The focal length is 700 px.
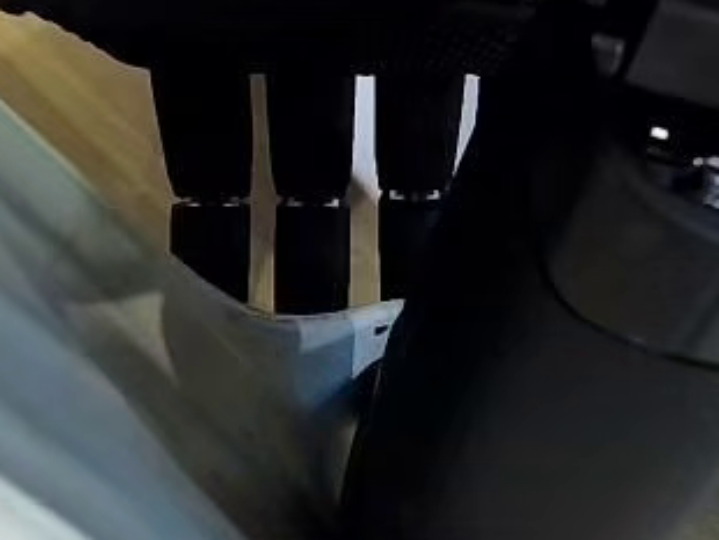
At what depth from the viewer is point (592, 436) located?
6.8cm

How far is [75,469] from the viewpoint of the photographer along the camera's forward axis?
10.6 centimetres

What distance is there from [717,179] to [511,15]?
23 mm

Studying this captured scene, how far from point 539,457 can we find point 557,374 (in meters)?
0.01

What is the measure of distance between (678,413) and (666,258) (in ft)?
0.06

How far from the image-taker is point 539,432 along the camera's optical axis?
69mm

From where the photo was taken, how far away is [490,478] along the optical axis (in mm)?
75

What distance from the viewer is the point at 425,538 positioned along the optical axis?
0.08 meters

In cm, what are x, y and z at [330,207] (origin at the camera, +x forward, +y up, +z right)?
(14.6, 1.3, -0.6)

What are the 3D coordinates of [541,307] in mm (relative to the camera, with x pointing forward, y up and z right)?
(62, -3, 16)

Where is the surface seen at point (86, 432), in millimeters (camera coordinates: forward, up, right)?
(113, -25, -42)

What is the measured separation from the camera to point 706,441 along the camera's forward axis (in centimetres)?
6.6

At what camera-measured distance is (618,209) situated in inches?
2.15

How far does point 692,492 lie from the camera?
0.236 feet

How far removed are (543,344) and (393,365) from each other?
2.2 cm

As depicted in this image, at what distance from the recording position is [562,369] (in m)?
0.06
